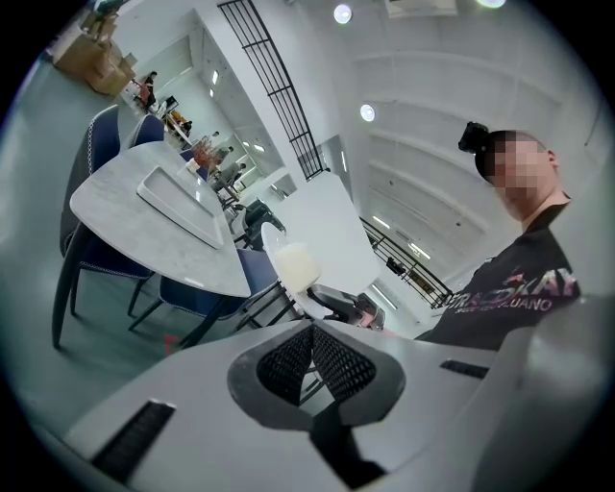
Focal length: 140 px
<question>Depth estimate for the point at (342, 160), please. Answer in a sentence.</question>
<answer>The camera depth at the point at (342, 160) is 520.8 centimeters.</answer>
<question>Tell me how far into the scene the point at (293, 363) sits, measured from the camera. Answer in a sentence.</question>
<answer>The camera sees the point at (293, 363) at a depth of 8.0 centimeters.</answer>
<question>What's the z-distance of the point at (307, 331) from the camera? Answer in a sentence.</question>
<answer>The range from the camera to the point at (307, 331) is 9.6 centimeters.</answer>
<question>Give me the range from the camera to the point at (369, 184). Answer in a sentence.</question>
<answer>From where the picture was taken, the point at (369, 184) is about 592.4 centimeters away.</answer>
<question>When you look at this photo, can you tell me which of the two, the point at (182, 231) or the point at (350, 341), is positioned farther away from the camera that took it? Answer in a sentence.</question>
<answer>Of the point at (182, 231) and the point at (350, 341), the one with the larger depth is the point at (182, 231).</answer>
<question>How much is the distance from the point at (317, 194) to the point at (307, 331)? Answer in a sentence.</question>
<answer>As the crow flies, the point at (317, 194) to the point at (307, 331) is 437.7 centimeters.</answer>
